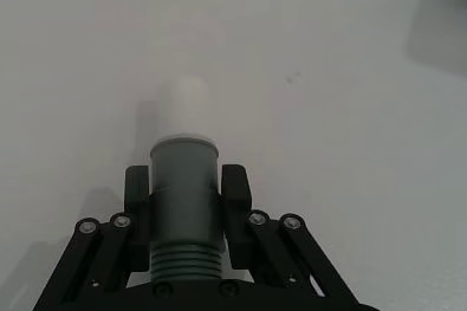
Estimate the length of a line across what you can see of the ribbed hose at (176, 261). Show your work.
True span ≈ 2.2 cm
Edge pixels: (151, 262), (219, 260)
Span in pixels = √((219 - 151)² + (262 - 260)²) = 68 px
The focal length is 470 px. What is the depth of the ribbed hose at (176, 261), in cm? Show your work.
Depth = focal length × true span / span in pixels = 470 × 2.2 / 68 = 15.2 cm
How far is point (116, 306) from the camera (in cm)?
10.5
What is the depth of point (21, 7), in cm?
24.1
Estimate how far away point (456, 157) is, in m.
0.196
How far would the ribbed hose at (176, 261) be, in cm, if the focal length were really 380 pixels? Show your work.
Depth = focal length × true span / span in pixels = 380 × 2.2 / 68 = 12.3 cm
